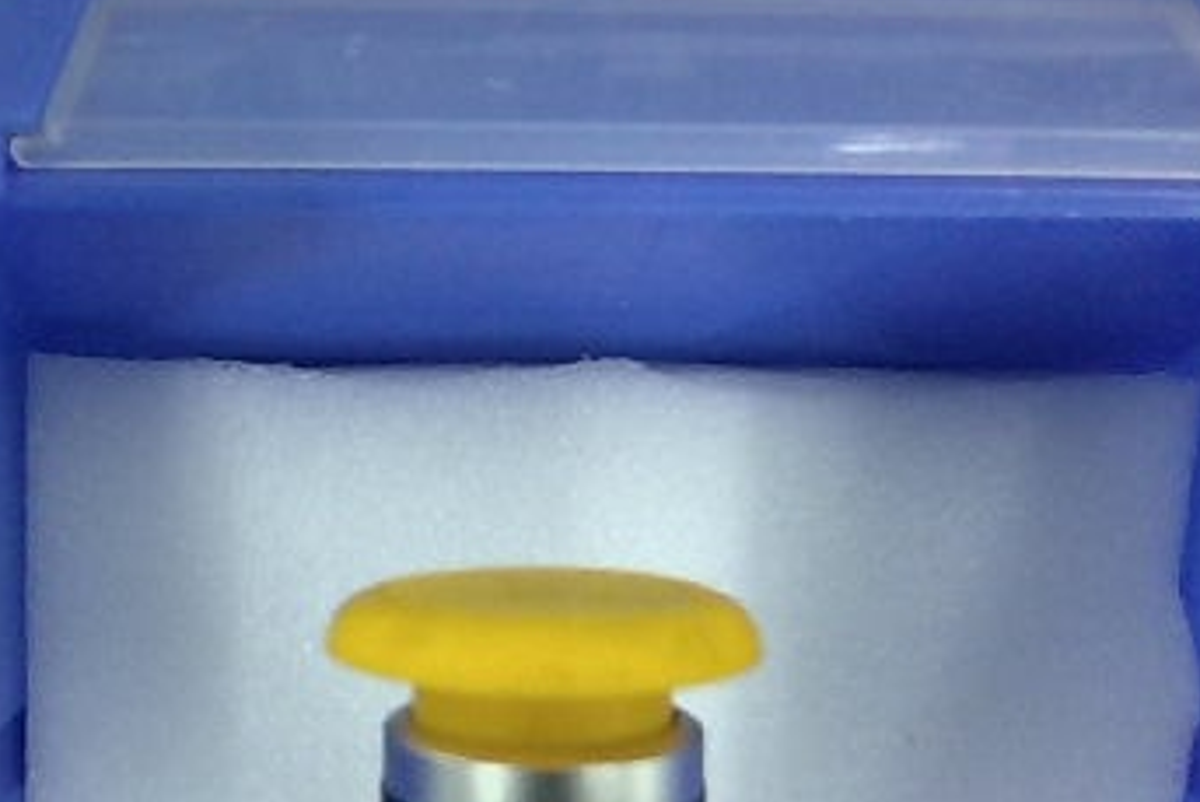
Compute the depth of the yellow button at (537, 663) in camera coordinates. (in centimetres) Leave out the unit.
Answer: 14.4
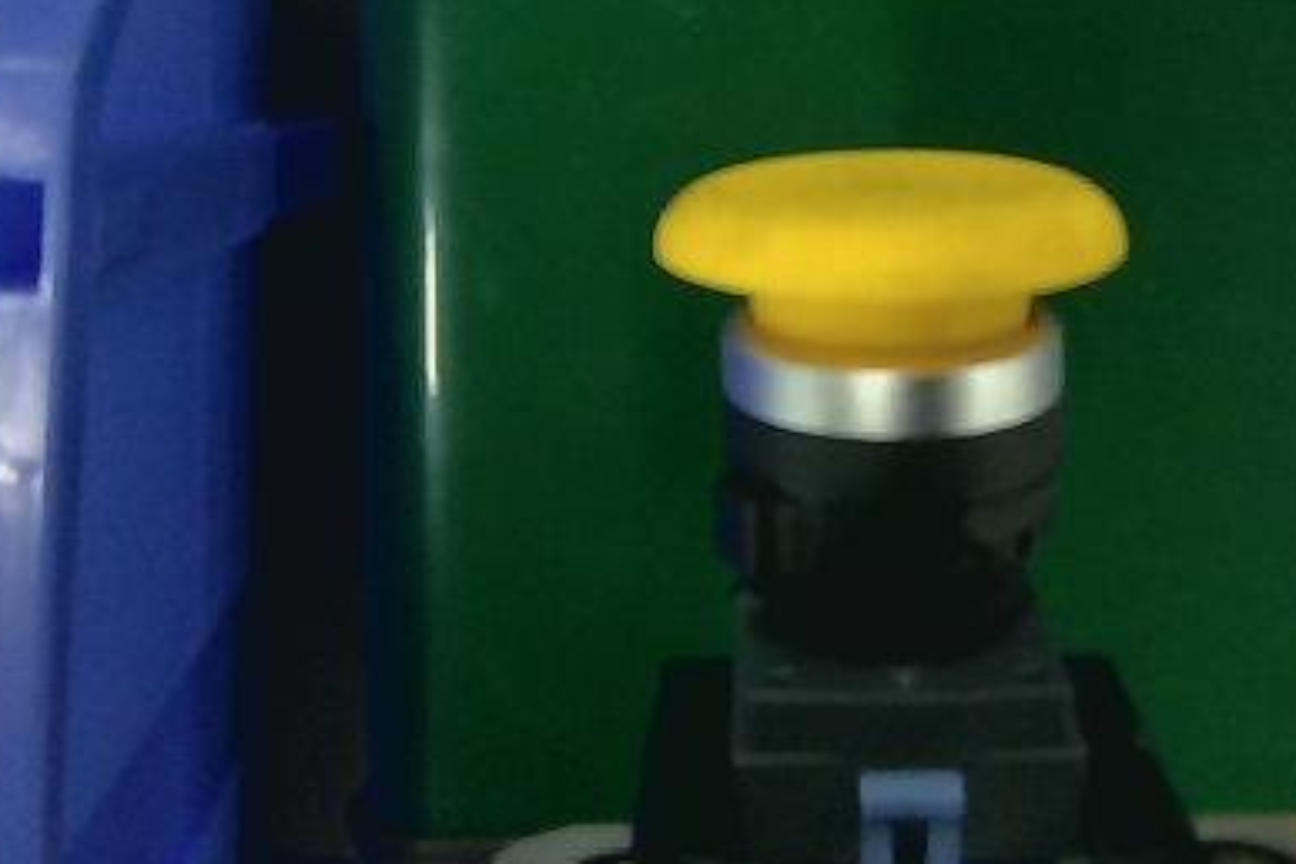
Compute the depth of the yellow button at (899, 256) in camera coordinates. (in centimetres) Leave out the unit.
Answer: 12.4
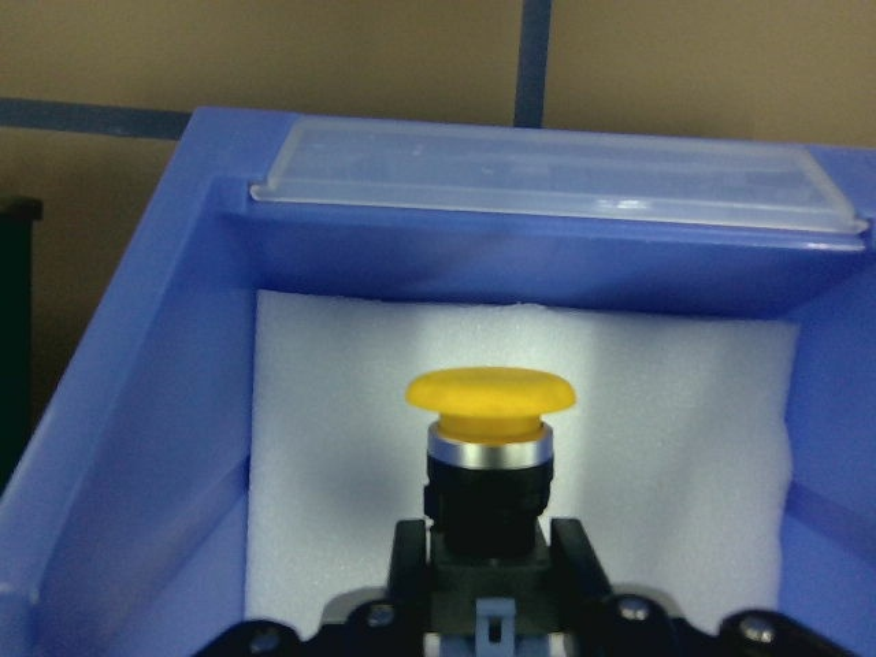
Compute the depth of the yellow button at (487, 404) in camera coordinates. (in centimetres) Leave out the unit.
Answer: 14.4
